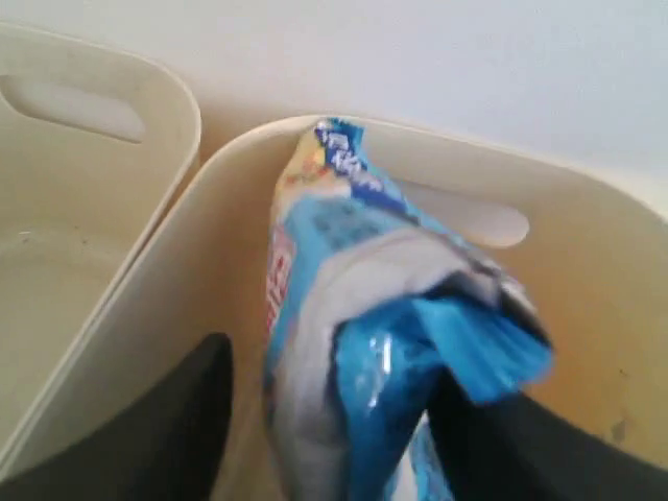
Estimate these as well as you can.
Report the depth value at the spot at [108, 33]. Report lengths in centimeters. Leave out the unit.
22.2
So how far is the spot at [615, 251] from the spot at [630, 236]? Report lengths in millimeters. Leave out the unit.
8
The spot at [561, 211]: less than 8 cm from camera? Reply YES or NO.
NO
